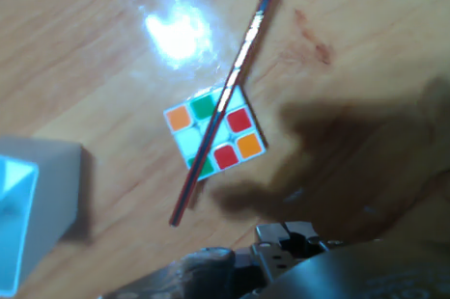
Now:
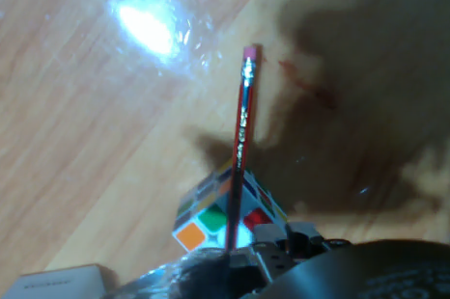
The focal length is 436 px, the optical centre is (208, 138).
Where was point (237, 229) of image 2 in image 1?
[219, 123]
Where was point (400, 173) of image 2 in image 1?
[366, 138]
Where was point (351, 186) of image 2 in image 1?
[322, 138]
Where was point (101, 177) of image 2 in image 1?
[111, 65]
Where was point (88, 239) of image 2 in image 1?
[80, 118]
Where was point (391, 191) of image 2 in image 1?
[355, 153]
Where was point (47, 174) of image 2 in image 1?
[65, 47]
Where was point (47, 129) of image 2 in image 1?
[79, 7]
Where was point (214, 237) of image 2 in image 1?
[198, 125]
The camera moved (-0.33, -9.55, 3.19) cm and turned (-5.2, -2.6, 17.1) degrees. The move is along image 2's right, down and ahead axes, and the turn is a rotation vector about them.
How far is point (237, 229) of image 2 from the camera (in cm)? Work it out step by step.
In image 1: (219, 123)
Lens distortion: small
Without the rotation = (219, 123) rotated by (5.2, 2.6, -17.1) degrees = (228, 78)
Shift in y = 78 - 229 = -151 px
Pixels from centre = 78 - 138 = -60 px
Depth = (focal length * move down - pixels from centre * move ahead) / shift = (436 * (-9.55) - (-60) * 3.19) / (-151) = (-4163.8 - (-191.4)) / (-151) = -3972.4 / (-151) = 26.3 cm
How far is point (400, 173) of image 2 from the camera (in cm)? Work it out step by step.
In image 1: (366, 138)
Lens distortion: small
Without the rotation = (366, 138) rotated by (5.2, 2.6, -17.1) degrees = (377, 48)
Shift in y = 48 - 173 = -125 px
Pixels from centre = 48 - 138 = -90 px
Depth = (focal length * move down - pixels from centre * move ahead) / shift = (436 * (-9.55) - (-90) * 3.19) / (-125) = (-4163.8 - (-287.1)) / (-125) = -3876.7 / (-125) = 31.0 cm
